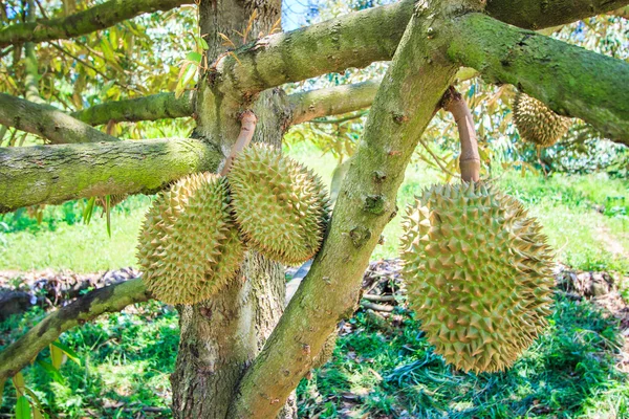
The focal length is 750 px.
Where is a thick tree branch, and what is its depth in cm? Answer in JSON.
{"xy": [138, 109], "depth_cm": 158.8}
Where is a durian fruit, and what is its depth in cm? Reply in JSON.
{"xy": [475, 274], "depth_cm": 106.1}
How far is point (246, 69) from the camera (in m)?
1.242
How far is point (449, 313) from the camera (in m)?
1.083
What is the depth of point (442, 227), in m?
1.076
